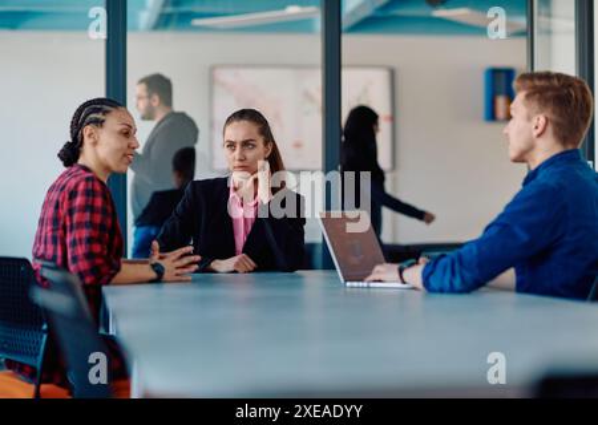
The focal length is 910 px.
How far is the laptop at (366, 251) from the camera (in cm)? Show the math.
Endpoints: (321, 213), (410, 288)
Actual size ≈ 38.1 cm
Apparent size = √((410 − 321)² + (288 − 213)²) = 116 px
Depth = focal length × actual size / apparent size = 910 × 38.1 / 116 = 298.9 cm
